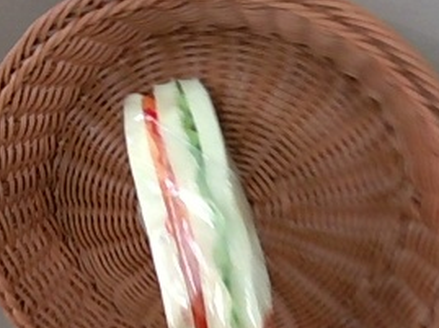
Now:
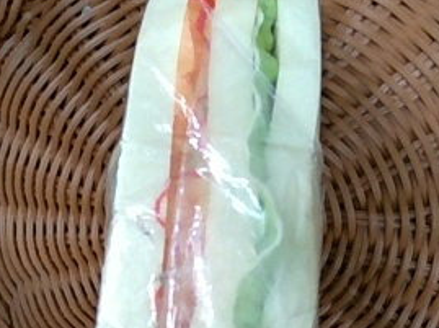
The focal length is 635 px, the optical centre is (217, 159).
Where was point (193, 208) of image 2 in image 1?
[181, 220]
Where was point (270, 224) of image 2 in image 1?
[218, 218]
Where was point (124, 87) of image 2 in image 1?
[129, 162]
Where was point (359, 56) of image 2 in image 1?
[244, 101]
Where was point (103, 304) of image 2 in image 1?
[159, 277]
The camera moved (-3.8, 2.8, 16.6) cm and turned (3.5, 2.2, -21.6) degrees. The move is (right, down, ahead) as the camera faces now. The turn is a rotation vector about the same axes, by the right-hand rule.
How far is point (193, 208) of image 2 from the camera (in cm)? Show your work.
Same point in image 1: (181, 220)
Lens distortion: small
Corrected for the turn = (181, 220) rotated by (-3.5, -2.2, 21.6) degrees = (129, 236)
Shift in x = 129 - 193 = -64 px
Pixels from centre = 129 - 217 = -88 px
Depth = (focal length × move right - pixels from centre × move ahead) / shift = (635 × (-3.8) - (-88) × 16.6) / (-64) = (-2413 - (-1460.8)) / (-64) = -952.2 / (-64) = 14.9 cm
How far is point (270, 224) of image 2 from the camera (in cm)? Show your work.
Same point in image 1: (218, 218)
Lens distortion: small
Corrected for the turn = (218, 218) rotated by (-3.5, -2.2, 21.6) degrees = (165, 248)
Shift in x = 165 - 270 = -105 px
Pixels from centre = 165 - 217 = -52 px
Depth = (focal length × move right - pixels from centre × move ahead) / shift = (635 × (-3.8) - (-52) × 16.6) / (-105) = (-2413 - (-863.2)) / (-105) = -1549.8 / (-105) = 14.8 cm
